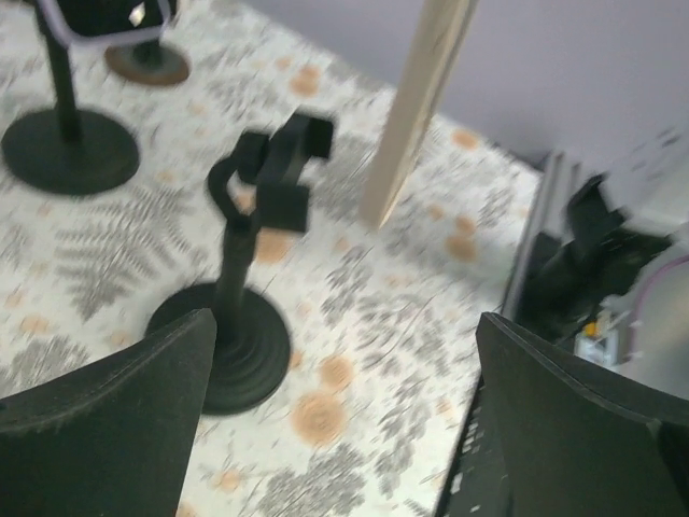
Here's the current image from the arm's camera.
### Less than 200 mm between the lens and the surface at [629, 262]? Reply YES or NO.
NO

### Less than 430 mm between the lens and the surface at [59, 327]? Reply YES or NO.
YES

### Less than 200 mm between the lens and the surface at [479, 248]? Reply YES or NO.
NO

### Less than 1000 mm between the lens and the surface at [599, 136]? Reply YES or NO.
YES

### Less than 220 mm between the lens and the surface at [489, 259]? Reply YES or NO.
NO

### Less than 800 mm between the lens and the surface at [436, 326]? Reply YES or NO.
YES

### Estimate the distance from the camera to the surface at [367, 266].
I'd estimate 465 mm.

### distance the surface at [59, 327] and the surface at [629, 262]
Estimated: 462 mm.

